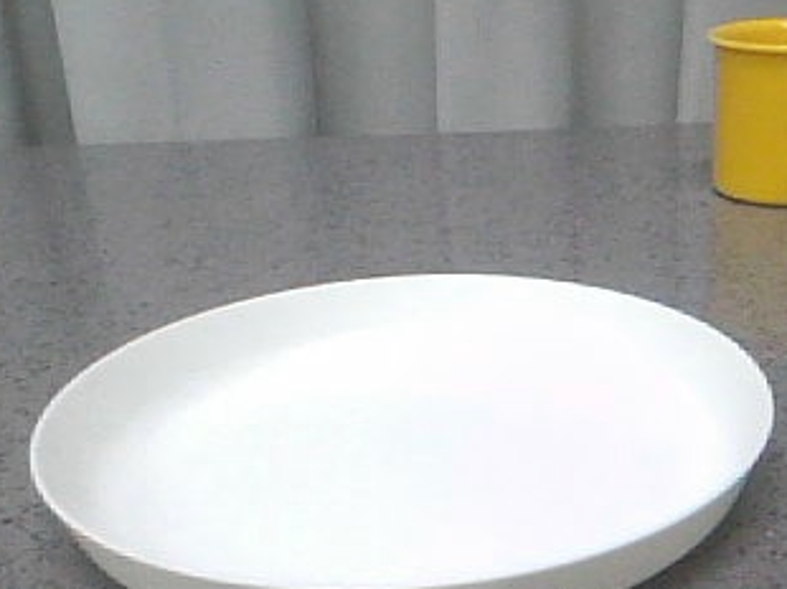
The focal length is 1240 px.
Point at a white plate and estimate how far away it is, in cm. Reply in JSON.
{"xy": [389, 455], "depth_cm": 33.6}
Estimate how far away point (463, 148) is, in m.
0.679
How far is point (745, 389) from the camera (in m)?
0.326
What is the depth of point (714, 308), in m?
0.436
